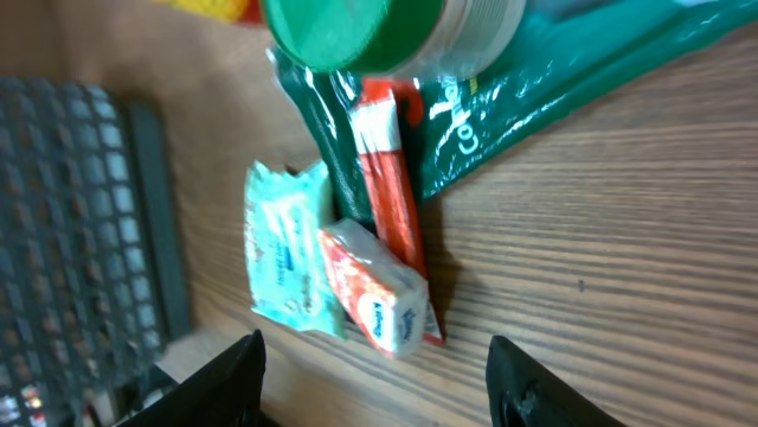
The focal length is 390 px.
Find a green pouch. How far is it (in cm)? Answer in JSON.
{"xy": [570, 58], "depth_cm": 14.4}
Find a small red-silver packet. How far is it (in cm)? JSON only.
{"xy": [380, 290], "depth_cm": 19.3}
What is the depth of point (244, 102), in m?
0.317
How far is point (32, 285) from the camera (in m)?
0.365
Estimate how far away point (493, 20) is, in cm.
13.8
